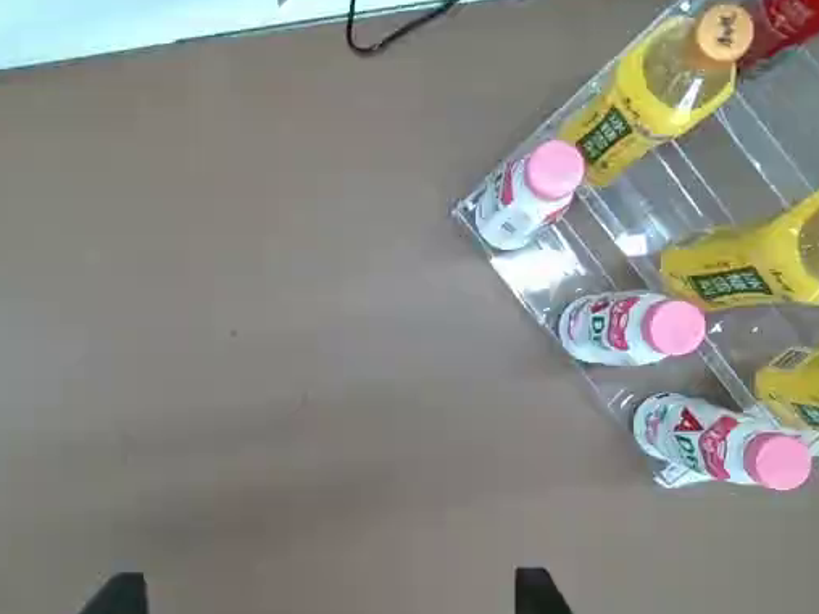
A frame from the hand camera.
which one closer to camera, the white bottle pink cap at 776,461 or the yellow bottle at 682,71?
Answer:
yellow bottle
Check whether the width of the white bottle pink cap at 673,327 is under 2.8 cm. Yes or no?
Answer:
No
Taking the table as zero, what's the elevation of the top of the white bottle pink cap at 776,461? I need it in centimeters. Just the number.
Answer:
19.8
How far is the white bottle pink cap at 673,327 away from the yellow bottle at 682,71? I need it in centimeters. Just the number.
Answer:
16.5
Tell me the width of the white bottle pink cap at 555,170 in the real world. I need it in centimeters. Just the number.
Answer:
4.0
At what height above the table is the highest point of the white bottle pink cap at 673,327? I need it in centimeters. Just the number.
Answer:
19.9
